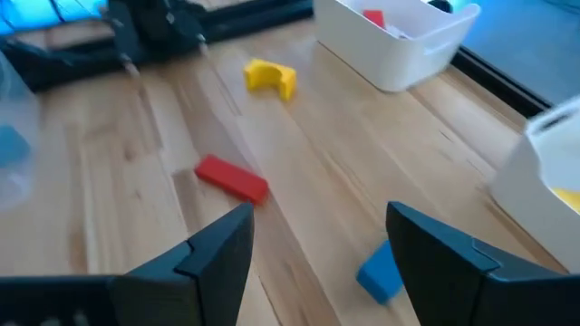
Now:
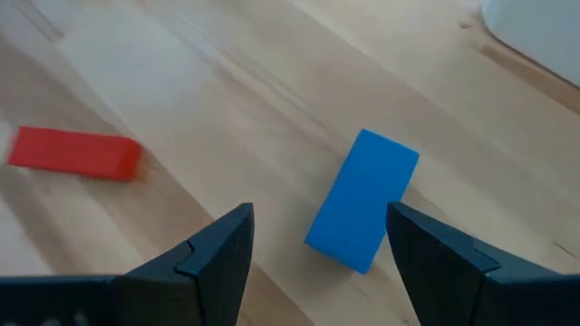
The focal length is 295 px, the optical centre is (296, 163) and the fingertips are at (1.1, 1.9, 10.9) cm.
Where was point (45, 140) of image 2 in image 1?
[220, 166]
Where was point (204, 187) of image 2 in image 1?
[299, 226]
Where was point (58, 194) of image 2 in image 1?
[210, 198]
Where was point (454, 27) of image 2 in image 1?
[472, 188]
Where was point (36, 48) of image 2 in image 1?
[225, 117]
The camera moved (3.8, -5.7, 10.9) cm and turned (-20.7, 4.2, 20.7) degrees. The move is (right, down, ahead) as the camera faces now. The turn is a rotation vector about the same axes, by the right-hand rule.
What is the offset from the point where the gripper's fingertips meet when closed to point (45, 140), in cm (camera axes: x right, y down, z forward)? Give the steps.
Same point in image 1: (220, 166)
Lens distortion: small
Without the rotation = (220, 166) rotated by (20.7, -4.2, -20.7) degrees = (179, 90)
Disparity in x = 179 - 45 = 134 px
Pixels from centre = 179 - 296 = -117 px
Depth = (focal length · move right - pixels from centre · move ahead) / disparity = (295 · 3.8 - (-117) · 10.9) / 134 = (1121 - (-1275.3)) / 134 = 2396.3 / 134 = 17.9 cm
Right of the camera ≈ -15.4 cm
Down from the camera ≈ -1.4 cm
Offset = (right, down, depth) - fingertips = (-15.4, -1.4, 17.9) - (1.1, 1.9, 10.9) = (-16.5, -3.3, 7.0) cm
Between the fingers? no
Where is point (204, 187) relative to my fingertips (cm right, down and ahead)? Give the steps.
Same point in image 1: (299, 226)
Lens distortion: small
Without the rotation = (299, 226) rotated by (20.7, -4.2, -20.7) degrees = (280, 119)
Disparity in x = 280 - 204 = 76 px
Pixels from centre = 280 - 296 = -16 px
Depth = (focal length · move right - pixels from centre · move ahead) / disparity = (295 · 3.8 - (-16) · 10.9) / 76 = (1121 - (-174.4)) / 76 = 1295.4 / 76 = 17.0 cm
Right of the camera = (x - centre x) · depth / focal length = (204 - 296) · 17.0 / 295 = -5.3 cm
Down from the camera = (y - centre y) · depth / focal length = (187 - 163) · 17.0 / 295 = 1.4 cm
Offset = (right, down, depth) - fingertips = (-5.3, 1.4, 17.0) - (1.1, 1.9, 10.9) = (-6.4, -0.5, 6.1) cm
Between the fingers? no
